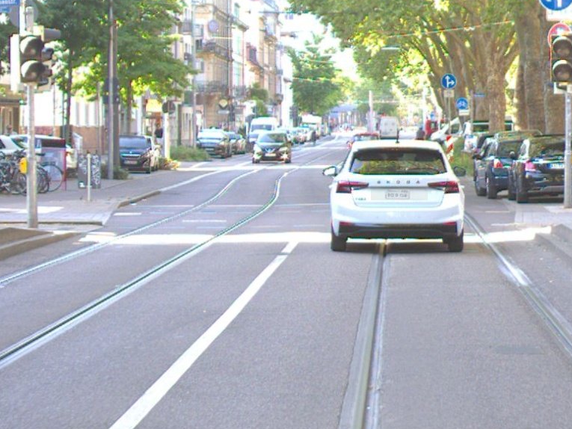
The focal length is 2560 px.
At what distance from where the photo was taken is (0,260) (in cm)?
2951

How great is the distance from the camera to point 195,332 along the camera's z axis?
19365mm

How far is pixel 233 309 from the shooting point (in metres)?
21.8

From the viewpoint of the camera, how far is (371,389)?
15260 millimetres

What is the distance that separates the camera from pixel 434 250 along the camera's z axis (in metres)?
31.8

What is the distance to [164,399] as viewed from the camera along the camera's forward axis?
14.5 m

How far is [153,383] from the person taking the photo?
15.5 metres

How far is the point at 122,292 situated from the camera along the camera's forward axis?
2462 centimetres
